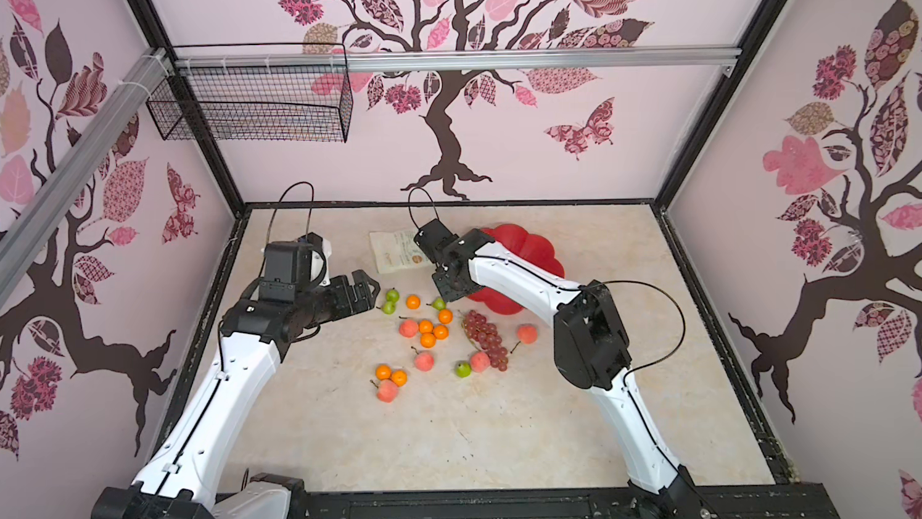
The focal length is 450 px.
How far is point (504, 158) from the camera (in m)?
1.186
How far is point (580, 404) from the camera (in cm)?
89.2
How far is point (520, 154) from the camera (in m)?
1.174
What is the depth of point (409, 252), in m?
1.121
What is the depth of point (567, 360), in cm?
61.3
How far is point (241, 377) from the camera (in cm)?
48.4
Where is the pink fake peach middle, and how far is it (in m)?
(423, 361), 0.906 m
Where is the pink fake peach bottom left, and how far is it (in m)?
(387, 391), 0.867 m
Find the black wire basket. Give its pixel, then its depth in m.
(188, 110), 0.975 m
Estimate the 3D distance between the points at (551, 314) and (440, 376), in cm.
39.0
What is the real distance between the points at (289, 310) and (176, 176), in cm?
62.1
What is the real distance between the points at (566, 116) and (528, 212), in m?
0.269
